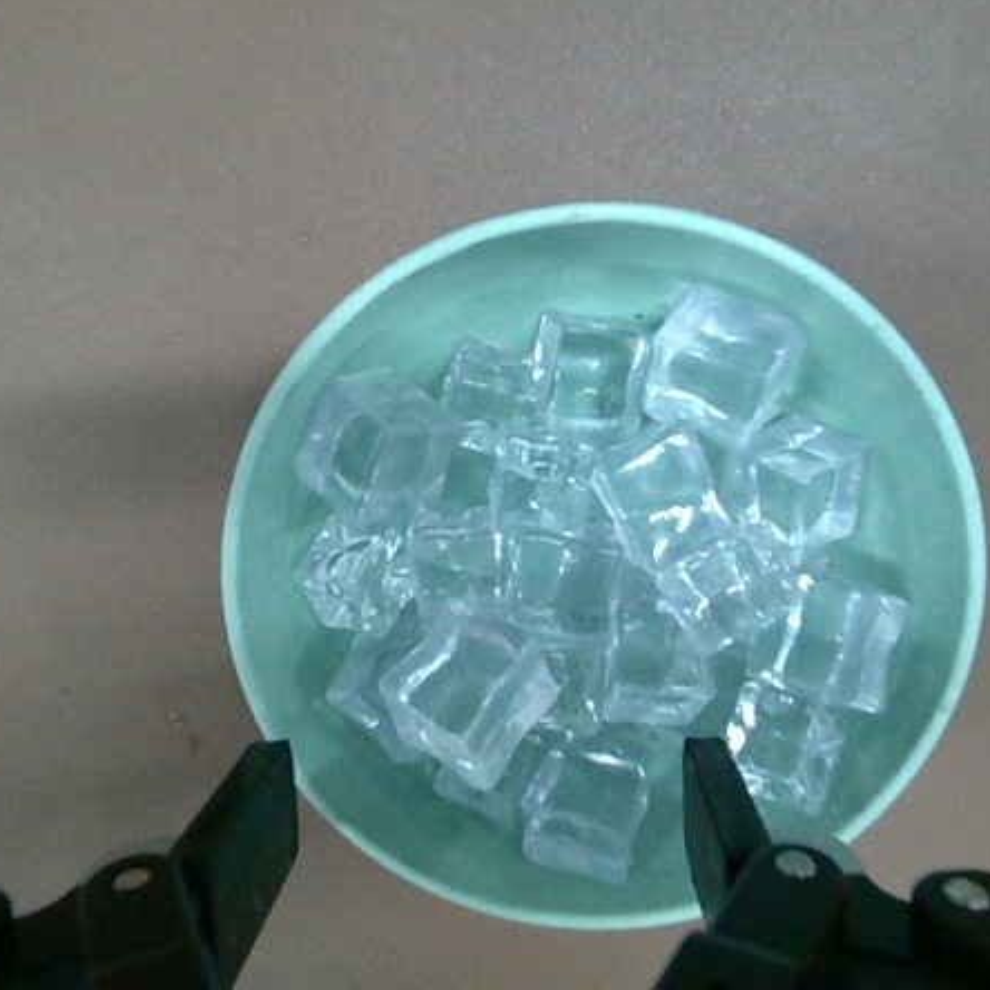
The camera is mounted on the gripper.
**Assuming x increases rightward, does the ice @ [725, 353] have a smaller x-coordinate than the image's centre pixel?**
No.

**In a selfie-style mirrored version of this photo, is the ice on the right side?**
No.

